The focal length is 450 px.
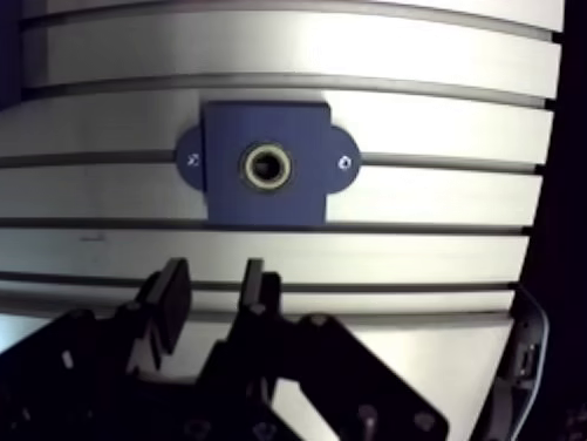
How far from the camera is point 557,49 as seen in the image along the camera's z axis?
261 millimetres

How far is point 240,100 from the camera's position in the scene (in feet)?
0.887

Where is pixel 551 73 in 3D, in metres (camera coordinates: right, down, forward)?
(0.182, -0.105, 0.268)

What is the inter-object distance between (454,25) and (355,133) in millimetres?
99

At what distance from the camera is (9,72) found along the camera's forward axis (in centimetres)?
24.6

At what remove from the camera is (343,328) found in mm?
123

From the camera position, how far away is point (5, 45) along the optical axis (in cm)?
23.6

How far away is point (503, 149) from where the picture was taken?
0.953ft

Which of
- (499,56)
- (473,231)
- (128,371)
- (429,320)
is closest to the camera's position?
(128,371)

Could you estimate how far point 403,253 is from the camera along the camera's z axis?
1.057ft

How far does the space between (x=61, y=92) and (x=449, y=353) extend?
1.189 ft

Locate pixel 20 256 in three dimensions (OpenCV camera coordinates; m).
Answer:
(-0.225, 0.028, 0.320)

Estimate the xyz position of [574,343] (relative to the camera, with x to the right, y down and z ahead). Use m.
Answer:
(1.195, 0.513, 1.585)

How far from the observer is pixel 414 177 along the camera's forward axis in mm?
299

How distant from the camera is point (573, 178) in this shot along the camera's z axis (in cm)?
129.6

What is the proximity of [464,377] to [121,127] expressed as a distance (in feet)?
1.118

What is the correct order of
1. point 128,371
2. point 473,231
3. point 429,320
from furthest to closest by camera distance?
point 429,320 > point 473,231 > point 128,371

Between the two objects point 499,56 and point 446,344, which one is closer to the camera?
point 499,56

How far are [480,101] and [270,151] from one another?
147mm

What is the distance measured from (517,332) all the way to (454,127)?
0.192 meters

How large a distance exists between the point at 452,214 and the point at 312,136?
0.122m

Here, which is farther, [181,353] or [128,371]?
[181,353]

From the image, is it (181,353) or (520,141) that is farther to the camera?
(181,353)
